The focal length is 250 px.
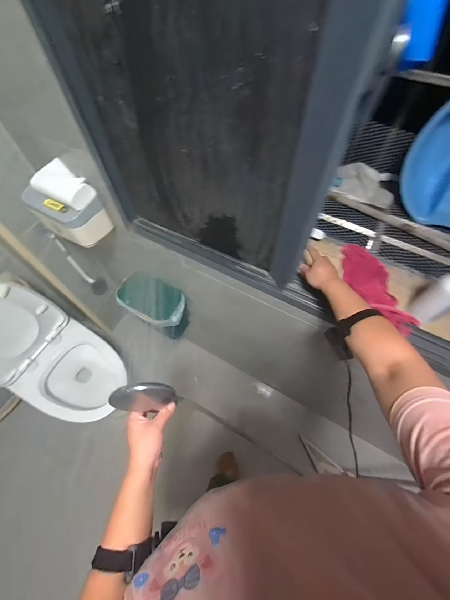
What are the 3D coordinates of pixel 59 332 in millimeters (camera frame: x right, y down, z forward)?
(-808, 161, 1230)

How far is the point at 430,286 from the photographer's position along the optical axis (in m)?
0.637

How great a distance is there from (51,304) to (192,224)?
0.892 meters

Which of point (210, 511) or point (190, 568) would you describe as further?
point (210, 511)

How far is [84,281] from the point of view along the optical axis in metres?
1.301

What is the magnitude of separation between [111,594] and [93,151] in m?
0.828

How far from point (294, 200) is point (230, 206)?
155 mm

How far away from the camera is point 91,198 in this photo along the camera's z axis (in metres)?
0.748

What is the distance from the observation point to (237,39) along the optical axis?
1.054 ft

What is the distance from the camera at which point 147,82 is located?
431mm

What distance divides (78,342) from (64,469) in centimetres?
68.3

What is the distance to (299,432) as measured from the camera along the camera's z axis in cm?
143.3

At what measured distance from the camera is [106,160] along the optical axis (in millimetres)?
644

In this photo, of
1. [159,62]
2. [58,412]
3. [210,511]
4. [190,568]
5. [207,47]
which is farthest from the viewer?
[58,412]

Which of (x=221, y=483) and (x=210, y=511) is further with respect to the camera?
(x=221, y=483)

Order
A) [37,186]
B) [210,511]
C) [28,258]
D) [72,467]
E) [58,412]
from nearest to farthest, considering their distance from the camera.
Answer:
[210,511] → [37,186] → [28,258] → [58,412] → [72,467]

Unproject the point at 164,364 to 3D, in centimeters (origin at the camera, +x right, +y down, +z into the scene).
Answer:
(-37.9, 40.4, 157.3)

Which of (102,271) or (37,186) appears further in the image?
(102,271)

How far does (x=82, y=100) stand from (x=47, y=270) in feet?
2.727

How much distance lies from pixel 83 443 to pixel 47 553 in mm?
448

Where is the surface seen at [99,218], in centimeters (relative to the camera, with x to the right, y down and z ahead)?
(-39.1, -25.5, 78.4)

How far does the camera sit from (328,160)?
1.264 feet

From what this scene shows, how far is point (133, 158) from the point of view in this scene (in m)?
0.588
